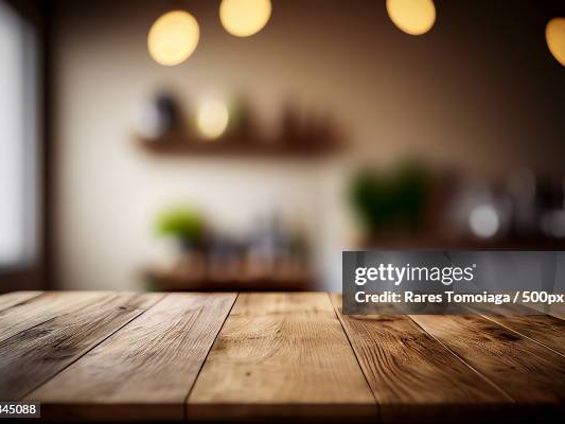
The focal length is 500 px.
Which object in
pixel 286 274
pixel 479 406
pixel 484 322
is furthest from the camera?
pixel 286 274

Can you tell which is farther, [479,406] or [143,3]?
[143,3]

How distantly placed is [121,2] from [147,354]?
2913 mm

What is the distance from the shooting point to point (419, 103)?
314 centimetres

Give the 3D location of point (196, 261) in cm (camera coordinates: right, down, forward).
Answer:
(-50, 28, 289)

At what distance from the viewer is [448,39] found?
315cm

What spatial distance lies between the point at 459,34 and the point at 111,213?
2453mm

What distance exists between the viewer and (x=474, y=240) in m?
2.82

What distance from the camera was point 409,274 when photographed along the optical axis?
1024 mm

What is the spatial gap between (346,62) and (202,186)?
1181 millimetres

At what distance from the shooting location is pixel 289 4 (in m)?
3.13

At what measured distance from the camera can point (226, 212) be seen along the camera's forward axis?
3103 millimetres

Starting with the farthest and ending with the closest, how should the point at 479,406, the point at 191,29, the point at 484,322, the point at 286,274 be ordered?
1. the point at 286,274
2. the point at 191,29
3. the point at 484,322
4. the point at 479,406

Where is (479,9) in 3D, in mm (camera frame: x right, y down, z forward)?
(1244, -1281, 3152)

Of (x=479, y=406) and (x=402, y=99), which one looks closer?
(x=479, y=406)

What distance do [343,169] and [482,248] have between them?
3.07ft

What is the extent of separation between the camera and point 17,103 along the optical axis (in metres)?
2.86

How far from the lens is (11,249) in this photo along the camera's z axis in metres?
2.80

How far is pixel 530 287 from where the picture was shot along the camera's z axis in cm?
110

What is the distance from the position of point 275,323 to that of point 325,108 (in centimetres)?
231

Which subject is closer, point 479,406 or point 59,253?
point 479,406

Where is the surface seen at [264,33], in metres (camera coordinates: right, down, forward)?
(-0.11, -1.11, 3.11)

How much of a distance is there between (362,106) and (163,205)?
4.52ft
